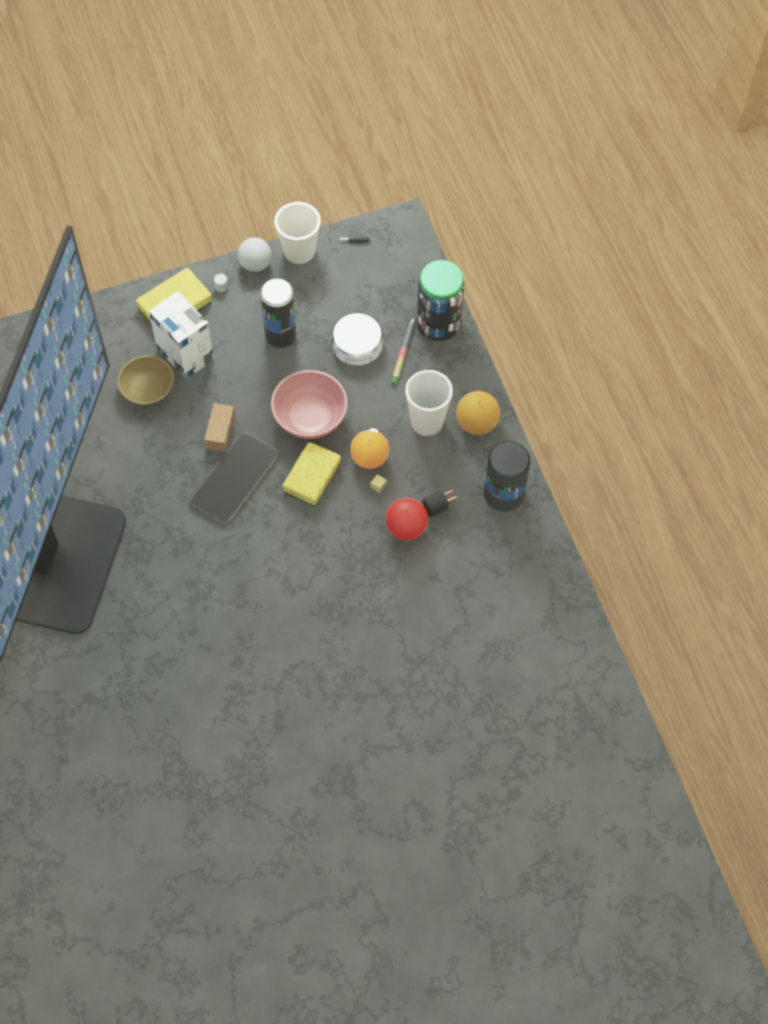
[request] Which is at less depth: the ball at pixel (254, 254) or the spot at (469, 292)?
[reply] the ball at pixel (254, 254)
[request] How far does the camera sit from the bowl at pixel (309, 404)?
[reply] ~2.77m
[request] Let me know whether the spot at (286, 426) is farther from the camera than 4m.
[reply] no
